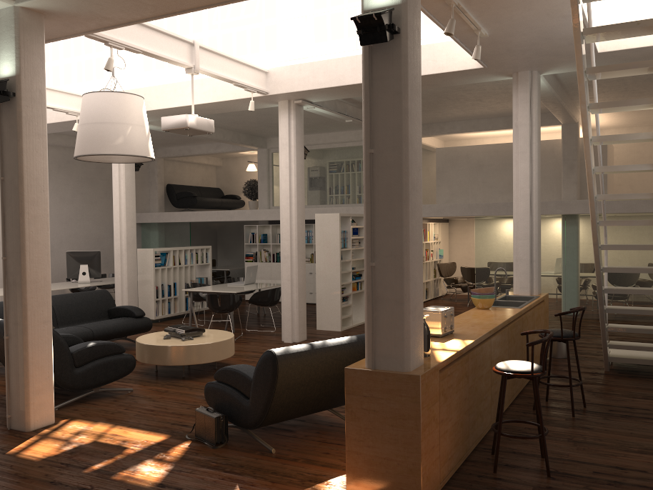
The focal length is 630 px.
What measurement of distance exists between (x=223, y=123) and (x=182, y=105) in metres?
4.45

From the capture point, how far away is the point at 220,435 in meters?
6.97

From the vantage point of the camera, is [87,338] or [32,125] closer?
[32,125]

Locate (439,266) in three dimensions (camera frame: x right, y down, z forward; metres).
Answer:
(3.61, 0.70, 20.33)

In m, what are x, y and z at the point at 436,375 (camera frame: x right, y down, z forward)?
(0.95, 1.13, 5.50)

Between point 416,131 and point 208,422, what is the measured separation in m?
3.93

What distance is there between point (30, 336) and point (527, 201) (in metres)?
7.92

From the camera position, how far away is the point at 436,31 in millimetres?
11912

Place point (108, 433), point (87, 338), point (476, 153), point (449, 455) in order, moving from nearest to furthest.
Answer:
point (449, 455), point (108, 433), point (87, 338), point (476, 153)

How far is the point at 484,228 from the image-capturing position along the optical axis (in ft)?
56.2

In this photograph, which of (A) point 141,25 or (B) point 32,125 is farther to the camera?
(A) point 141,25

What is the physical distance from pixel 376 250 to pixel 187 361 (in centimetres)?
555

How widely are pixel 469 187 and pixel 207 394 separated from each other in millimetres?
12689

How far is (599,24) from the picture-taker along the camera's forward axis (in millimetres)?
9622

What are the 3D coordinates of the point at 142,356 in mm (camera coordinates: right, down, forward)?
(-2941, 1777, 10121)

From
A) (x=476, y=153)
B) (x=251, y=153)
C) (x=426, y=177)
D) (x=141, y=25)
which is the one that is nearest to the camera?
(x=141, y=25)

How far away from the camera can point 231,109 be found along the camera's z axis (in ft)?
45.7

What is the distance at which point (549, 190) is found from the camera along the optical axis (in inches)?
681

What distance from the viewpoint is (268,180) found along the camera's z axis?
68.6 ft

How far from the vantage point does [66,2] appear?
7.27 meters

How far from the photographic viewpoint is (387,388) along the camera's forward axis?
528 cm

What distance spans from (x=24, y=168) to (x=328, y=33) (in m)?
7.49

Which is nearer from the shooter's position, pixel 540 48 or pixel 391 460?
pixel 391 460
